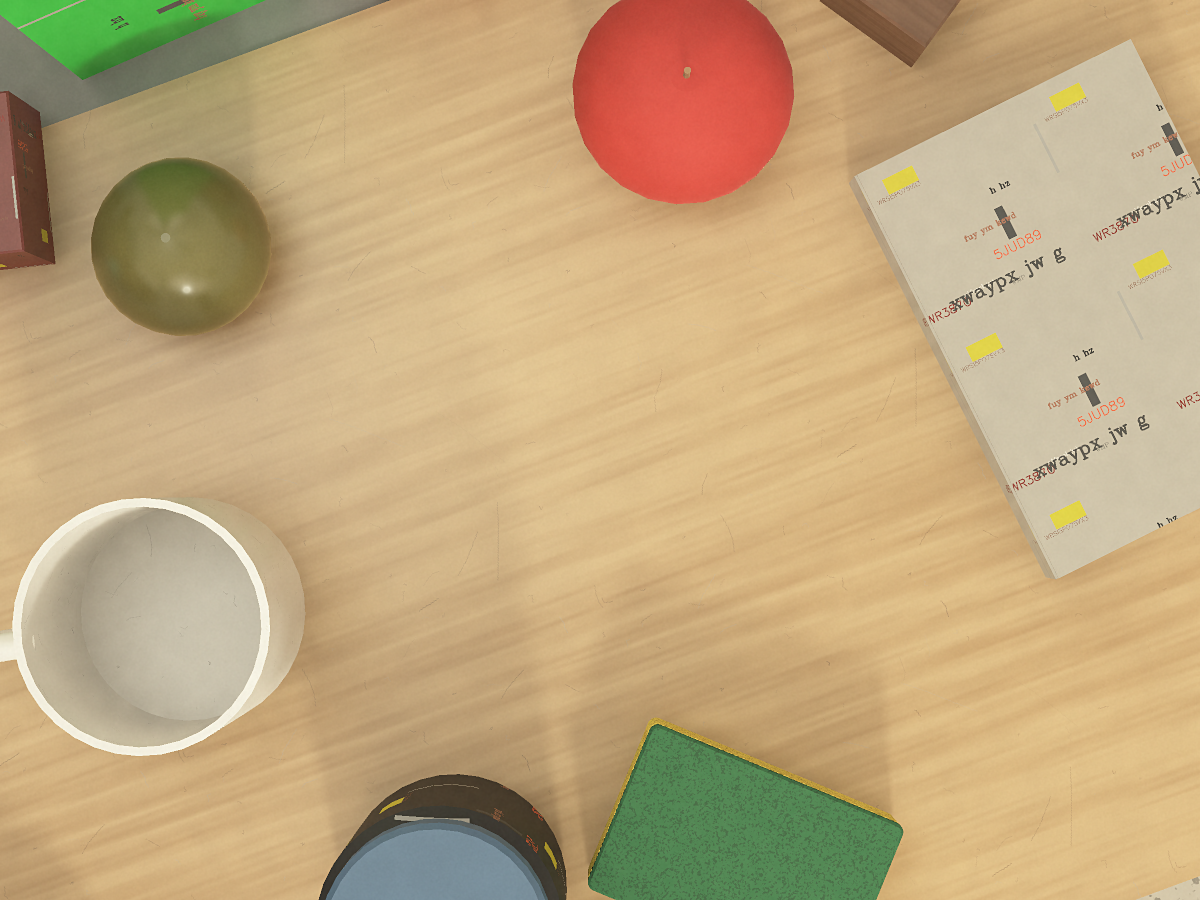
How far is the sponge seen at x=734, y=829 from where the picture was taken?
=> 90.7 cm or so.
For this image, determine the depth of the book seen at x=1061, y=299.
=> Estimated at 92.1 cm.
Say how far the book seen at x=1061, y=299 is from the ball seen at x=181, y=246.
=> 33.0 cm
